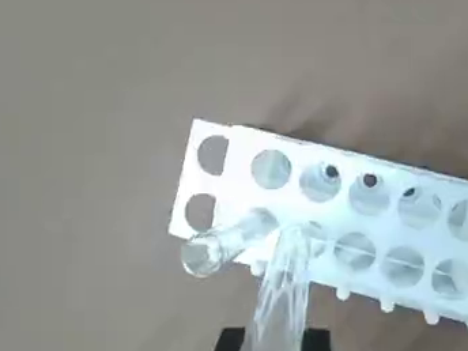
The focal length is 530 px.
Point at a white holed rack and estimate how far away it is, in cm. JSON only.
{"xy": [373, 240], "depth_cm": 29.1}
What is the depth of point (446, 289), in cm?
29.1
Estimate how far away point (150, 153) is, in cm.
40.4
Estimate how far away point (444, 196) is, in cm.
28.6
